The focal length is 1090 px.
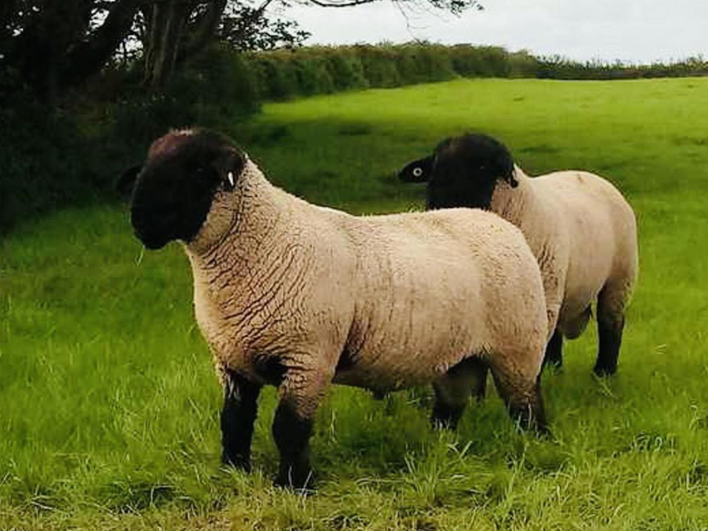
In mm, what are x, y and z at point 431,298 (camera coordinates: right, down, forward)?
(375, 160, 5273)

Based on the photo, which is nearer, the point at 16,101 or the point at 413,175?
the point at 413,175

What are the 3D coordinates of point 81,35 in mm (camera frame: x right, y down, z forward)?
(-4206, -3561, 16783)

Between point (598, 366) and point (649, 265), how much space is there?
14.1 ft

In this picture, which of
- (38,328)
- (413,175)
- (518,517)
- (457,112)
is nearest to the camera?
(518,517)

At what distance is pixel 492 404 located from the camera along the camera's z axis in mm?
6320

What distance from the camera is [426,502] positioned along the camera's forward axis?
4948 millimetres

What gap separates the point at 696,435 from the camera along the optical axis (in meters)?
5.74

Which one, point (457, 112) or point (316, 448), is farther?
point (457, 112)

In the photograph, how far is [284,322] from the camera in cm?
486

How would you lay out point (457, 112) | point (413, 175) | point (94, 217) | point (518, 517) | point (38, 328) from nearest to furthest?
point (518, 517)
point (413, 175)
point (38, 328)
point (94, 217)
point (457, 112)

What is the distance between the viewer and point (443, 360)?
540 centimetres

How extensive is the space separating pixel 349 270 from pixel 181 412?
1578 millimetres

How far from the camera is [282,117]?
96.5 ft

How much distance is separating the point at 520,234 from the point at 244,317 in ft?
5.83

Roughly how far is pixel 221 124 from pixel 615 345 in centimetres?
1549

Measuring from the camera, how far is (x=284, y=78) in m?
37.3

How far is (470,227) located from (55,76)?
39.1ft

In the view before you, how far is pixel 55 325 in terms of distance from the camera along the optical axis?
8287mm

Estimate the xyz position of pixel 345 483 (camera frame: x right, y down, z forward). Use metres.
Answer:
(-0.04, 1.04, 5.17)

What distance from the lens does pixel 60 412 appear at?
611 cm

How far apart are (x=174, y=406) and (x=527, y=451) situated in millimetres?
1990

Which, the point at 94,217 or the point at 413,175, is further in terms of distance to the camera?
the point at 94,217
